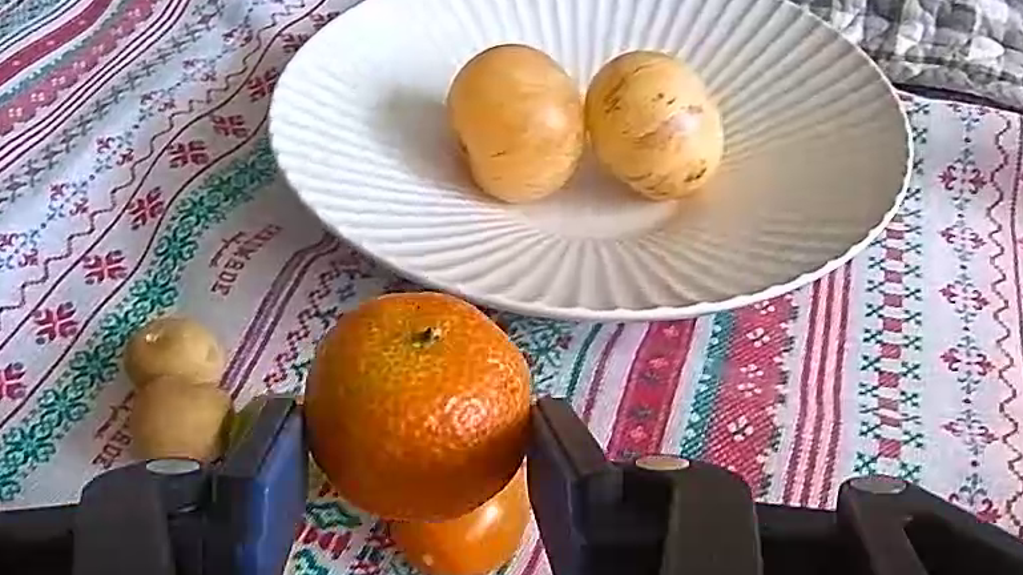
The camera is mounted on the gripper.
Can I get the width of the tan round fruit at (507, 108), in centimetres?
4.1 cm
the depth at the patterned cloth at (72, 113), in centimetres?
39.5 cm
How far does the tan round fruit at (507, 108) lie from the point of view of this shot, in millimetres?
309 mm
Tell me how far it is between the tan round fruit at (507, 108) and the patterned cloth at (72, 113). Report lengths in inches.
7.5 in
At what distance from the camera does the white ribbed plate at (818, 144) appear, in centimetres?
31.2 cm
